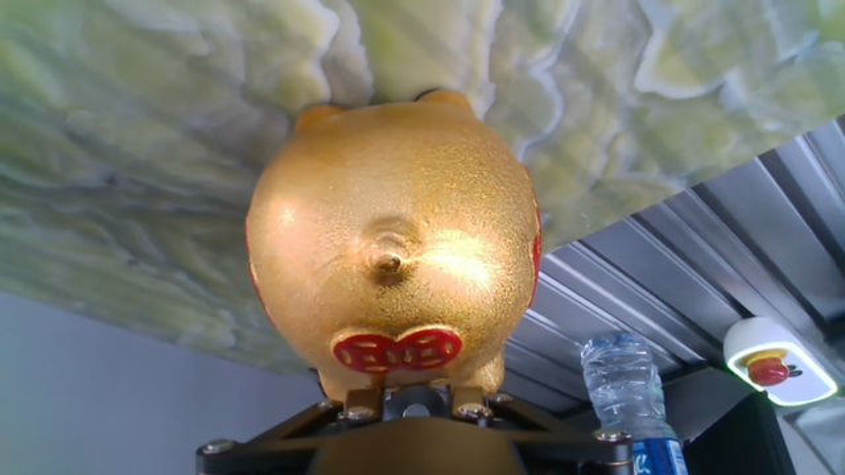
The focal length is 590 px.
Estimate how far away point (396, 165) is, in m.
0.219
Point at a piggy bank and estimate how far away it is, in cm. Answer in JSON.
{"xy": [394, 217], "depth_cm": 21.2}
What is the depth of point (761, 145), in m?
0.323
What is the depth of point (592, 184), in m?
0.344
